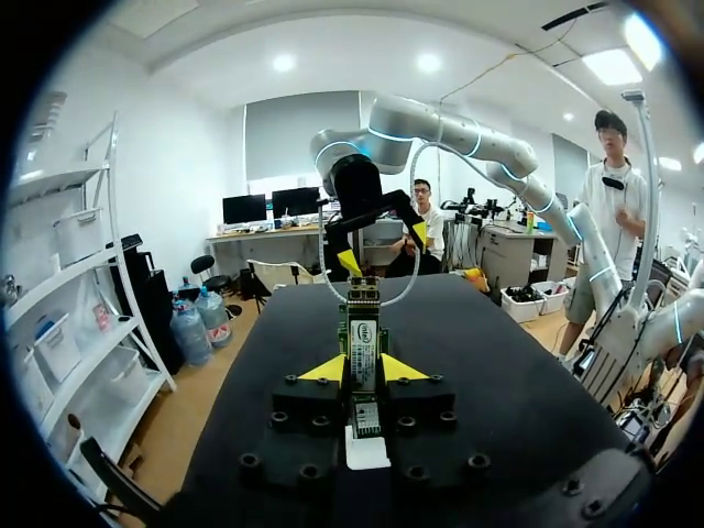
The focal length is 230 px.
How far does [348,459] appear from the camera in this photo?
0.227m

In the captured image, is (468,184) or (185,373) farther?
(468,184)

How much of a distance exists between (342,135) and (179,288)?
207.6cm

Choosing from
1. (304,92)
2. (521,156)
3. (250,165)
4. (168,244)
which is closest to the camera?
(521,156)

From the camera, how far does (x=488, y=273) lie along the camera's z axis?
80.71 inches

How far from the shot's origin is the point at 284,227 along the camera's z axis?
8.187 ft

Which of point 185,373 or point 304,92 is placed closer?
point 185,373

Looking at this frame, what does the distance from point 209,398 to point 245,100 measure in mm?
3419

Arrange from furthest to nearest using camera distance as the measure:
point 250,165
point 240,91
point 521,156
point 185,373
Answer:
1. point 250,165
2. point 240,91
3. point 185,373
4. point 521,156

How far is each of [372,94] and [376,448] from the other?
3.472 meters

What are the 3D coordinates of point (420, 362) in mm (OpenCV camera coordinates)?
(114, 183, 419)

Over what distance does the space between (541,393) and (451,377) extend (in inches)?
7.29

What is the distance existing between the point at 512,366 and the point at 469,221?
7.301 feet

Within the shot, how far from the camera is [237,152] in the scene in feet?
8.833

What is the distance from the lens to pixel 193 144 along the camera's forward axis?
5.991 ft

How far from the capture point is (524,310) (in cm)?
163.6

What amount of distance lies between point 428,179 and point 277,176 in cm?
208.8

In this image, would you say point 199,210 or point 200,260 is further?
point 199,210

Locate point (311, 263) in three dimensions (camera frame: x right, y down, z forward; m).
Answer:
(-0.705, -0.079, 3.162)

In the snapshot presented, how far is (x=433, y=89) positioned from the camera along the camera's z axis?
2.248 metres

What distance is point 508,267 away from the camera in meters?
1.829

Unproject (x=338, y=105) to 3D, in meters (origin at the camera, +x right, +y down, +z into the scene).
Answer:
(-0.330, -2.215, 2.546)

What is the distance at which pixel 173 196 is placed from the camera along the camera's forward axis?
5.394 feet
